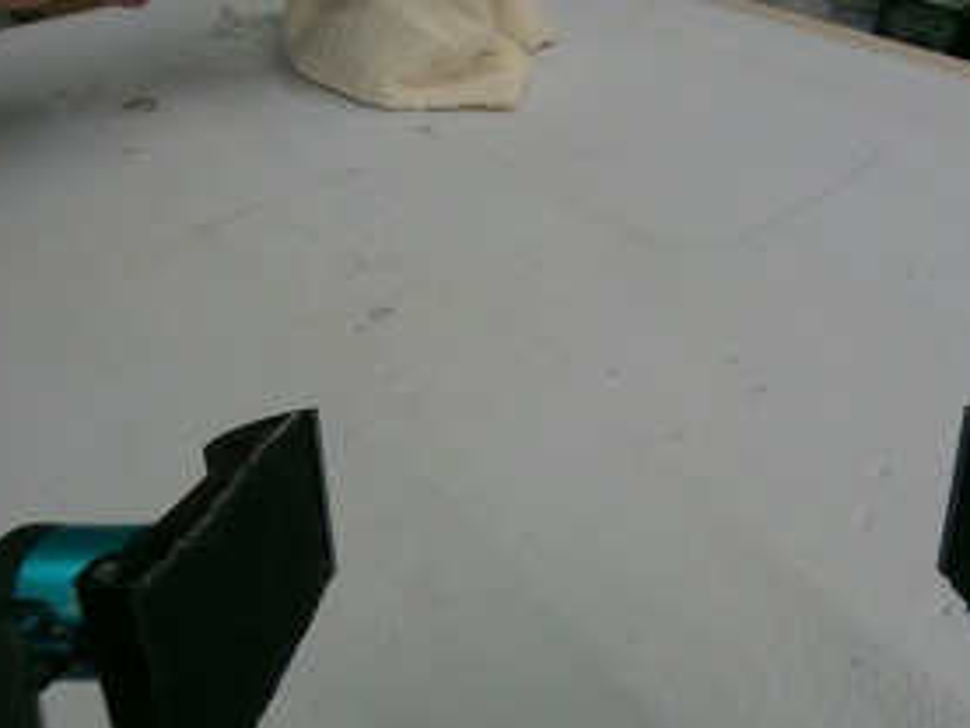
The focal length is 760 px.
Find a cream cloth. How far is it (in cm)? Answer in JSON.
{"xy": [411, 54], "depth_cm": 37.2}
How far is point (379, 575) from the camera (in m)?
0.181
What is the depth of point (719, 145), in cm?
34.3
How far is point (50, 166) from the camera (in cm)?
34.1
